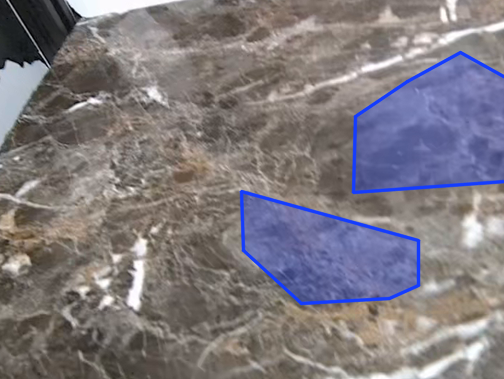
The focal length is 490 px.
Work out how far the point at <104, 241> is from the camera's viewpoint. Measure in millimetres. 250 mm
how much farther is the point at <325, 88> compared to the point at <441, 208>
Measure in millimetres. 80 mm
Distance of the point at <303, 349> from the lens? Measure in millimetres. 178 mm
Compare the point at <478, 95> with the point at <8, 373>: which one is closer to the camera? The point at <8, 373>
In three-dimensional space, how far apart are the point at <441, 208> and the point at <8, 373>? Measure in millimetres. 194 mm
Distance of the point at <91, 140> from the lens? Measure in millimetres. 314 mm
